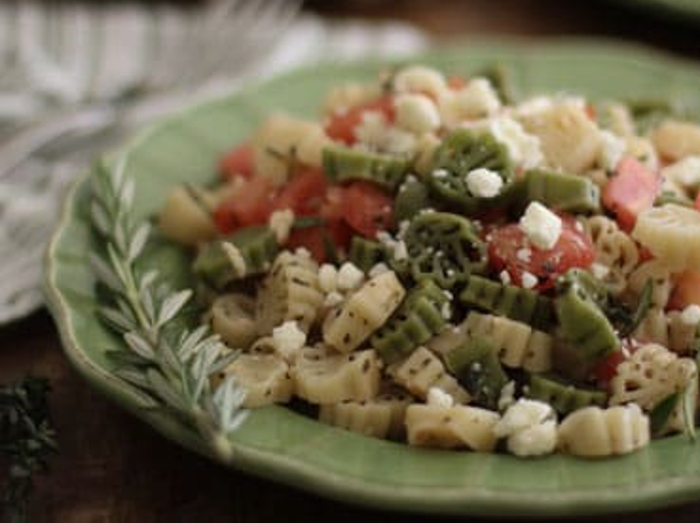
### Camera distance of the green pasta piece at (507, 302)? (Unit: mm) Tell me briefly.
The green pasta piece at (507, 302) sits about 613 mm away.

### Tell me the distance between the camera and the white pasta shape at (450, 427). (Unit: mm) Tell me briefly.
Roughly 587 mm.

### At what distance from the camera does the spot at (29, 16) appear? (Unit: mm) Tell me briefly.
It's roughly 852 mm from the lens.

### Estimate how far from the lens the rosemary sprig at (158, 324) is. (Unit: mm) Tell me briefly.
I'd say 620 mm.

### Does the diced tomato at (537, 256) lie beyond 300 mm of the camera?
Yep

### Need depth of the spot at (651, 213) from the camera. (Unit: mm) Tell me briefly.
Around 634 mm.

